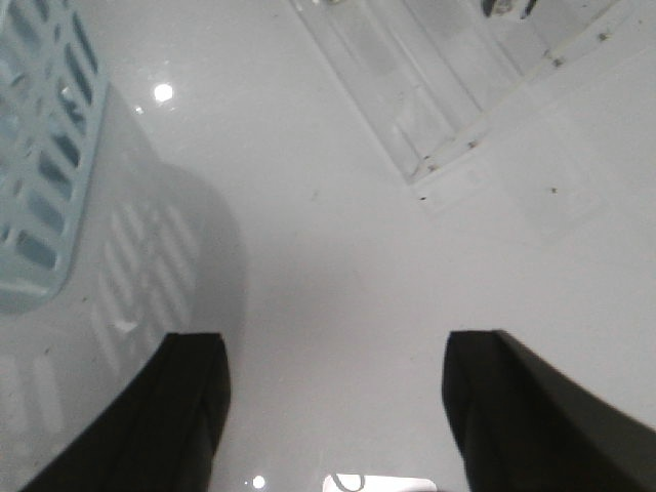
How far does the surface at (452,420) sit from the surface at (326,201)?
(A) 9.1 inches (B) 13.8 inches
A
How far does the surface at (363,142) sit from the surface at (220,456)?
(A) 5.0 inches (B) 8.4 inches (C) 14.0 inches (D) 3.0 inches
B
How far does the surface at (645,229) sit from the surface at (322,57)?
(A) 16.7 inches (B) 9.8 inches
B
